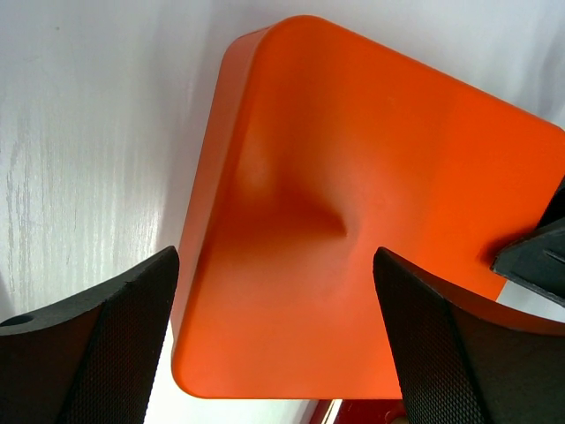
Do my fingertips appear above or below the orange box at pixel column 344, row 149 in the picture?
Below
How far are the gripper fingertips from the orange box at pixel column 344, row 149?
About 5.4 centimeters
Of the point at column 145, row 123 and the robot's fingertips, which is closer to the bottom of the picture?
The robot's fingertips
